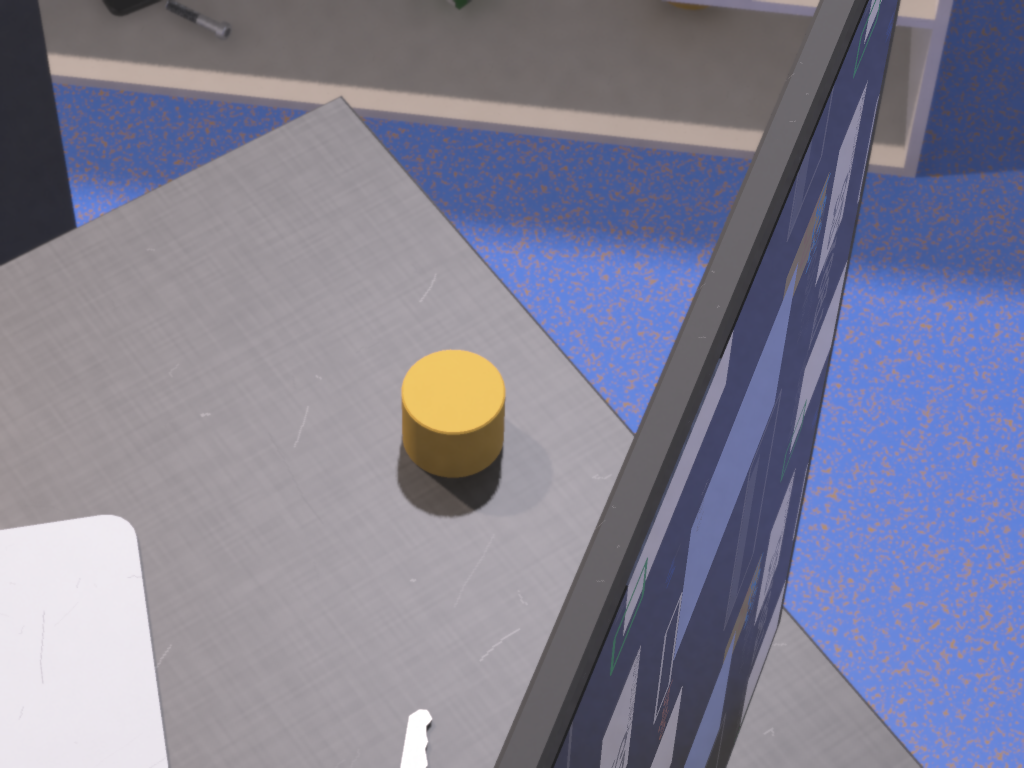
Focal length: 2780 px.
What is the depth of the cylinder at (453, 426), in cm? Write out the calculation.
Real span ~ 4.7 cm
Edges: (453, 350), (453, 476)
Span in the image = 476 - 350 = 126 px
Distance = focal length * real span / span in the image = 2780 * 4.7 / 126 = 103.7 cm
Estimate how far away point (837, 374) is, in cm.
215.8
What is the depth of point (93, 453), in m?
1.043
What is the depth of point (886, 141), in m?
2.283
